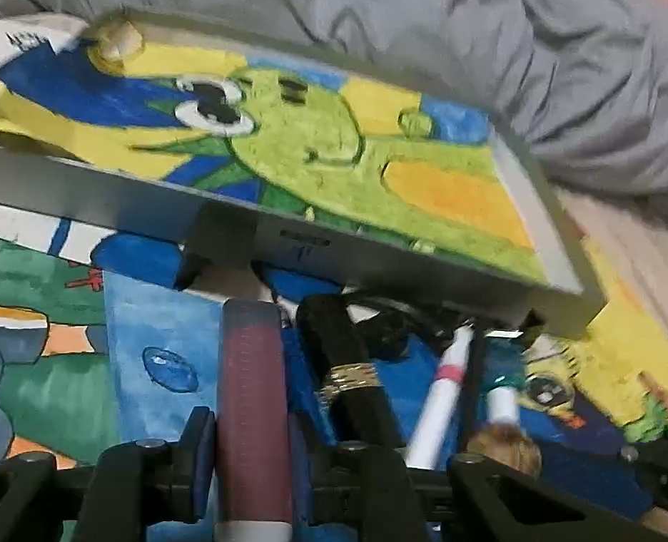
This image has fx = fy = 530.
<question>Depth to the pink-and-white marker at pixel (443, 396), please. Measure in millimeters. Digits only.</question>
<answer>226</answer>
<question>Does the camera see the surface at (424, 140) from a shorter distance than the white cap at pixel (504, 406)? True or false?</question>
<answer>false</answer>
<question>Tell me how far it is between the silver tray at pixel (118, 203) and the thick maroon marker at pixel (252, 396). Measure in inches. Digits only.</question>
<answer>5.1</answer>
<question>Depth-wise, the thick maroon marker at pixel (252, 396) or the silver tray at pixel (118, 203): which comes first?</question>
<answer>thick maroon marker</answer>
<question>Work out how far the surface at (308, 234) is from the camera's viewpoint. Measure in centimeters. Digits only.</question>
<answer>24.2</answer>
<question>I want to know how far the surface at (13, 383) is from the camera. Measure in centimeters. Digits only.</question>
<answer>16.6</answer>
